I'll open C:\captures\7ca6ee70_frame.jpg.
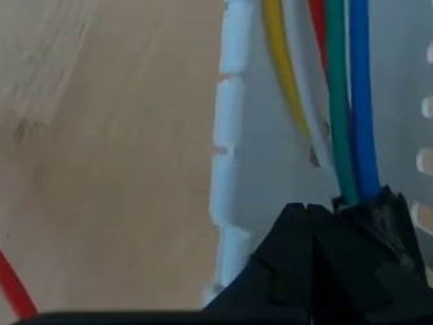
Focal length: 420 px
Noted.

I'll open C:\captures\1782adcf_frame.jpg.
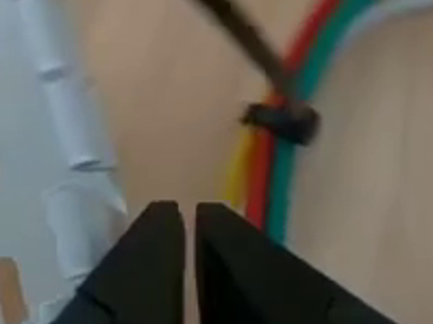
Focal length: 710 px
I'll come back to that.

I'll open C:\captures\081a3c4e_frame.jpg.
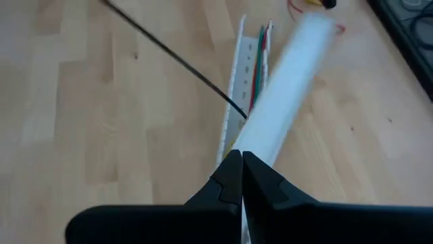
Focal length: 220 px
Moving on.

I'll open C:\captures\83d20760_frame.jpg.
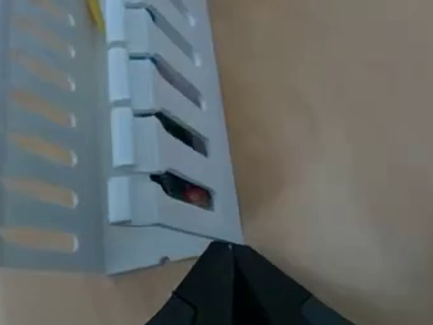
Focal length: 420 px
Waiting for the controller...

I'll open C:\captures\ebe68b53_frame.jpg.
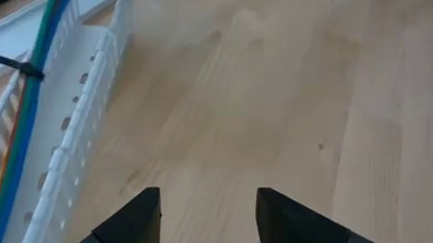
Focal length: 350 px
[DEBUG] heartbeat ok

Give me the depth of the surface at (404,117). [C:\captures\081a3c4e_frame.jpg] Around 0.351 m.
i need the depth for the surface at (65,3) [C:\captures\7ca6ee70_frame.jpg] The surface at (65,3) sits about 0.127 m away.
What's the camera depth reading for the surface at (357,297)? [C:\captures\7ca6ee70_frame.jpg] Approximately 0.062 m.
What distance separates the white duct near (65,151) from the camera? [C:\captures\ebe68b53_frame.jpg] Its depth is about 0.191 m.
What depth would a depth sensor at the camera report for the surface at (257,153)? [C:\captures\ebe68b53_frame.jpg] Roughly 0.263 m from the viewpoint.
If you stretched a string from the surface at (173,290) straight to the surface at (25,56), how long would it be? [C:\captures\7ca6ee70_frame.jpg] roughly 0.082 m
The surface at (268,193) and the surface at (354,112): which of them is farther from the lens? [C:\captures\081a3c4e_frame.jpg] The more distant is the surface at (354,112).
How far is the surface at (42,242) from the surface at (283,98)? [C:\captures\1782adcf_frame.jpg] Looks like 0.068 m.
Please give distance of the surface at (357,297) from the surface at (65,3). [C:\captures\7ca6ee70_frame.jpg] Roughly 0.113 m.
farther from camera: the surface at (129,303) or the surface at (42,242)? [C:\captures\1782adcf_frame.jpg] the surface at (42,242)
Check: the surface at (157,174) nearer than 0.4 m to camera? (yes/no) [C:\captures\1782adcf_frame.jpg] yes
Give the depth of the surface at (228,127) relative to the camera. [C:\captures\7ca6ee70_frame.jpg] The depth is 0.122 m.
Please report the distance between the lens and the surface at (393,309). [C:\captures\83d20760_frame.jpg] Looks like 0.093 m.
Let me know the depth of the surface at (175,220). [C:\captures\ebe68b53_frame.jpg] It's roughly 0.216 m from the lens.
